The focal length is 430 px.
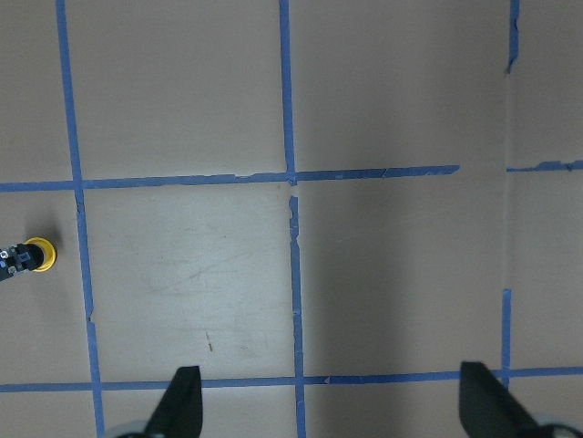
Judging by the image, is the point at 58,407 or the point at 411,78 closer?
the point at 411,78

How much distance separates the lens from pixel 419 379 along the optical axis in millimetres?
492

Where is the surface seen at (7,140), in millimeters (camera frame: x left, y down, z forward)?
(317, -85, 462)

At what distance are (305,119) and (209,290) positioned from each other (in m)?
0.219

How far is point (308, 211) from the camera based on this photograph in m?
0.470

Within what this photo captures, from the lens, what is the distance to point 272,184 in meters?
0.466

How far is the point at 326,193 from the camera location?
468 mm

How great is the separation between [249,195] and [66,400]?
0.323 metres

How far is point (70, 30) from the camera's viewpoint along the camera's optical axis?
0.446m

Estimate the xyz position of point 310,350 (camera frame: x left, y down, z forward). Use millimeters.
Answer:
(-13, 152, 489)

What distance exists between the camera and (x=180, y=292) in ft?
1.581

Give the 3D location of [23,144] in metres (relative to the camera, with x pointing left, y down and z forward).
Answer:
(0.301, -0.080, 0.463)

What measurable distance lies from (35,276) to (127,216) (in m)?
0.127

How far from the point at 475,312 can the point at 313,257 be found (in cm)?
19.4

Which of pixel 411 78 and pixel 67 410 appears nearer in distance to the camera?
pixel 411 78

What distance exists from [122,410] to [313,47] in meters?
0.464

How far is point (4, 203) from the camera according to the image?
47.1cm

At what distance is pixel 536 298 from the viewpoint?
48.1 centimetres

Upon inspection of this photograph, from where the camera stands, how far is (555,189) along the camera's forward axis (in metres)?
0.466

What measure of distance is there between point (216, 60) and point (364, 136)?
0.177m
